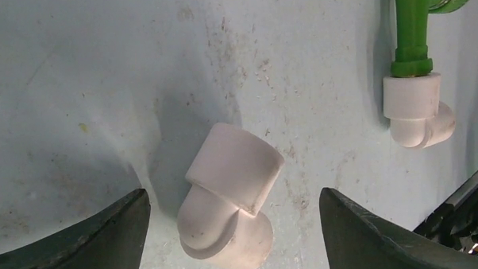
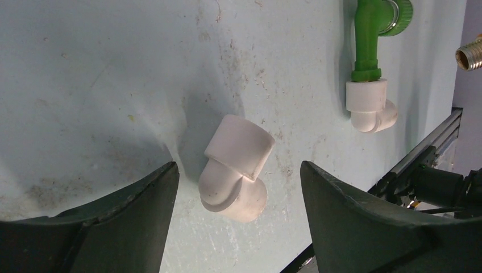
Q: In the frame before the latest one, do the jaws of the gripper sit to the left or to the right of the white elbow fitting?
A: left
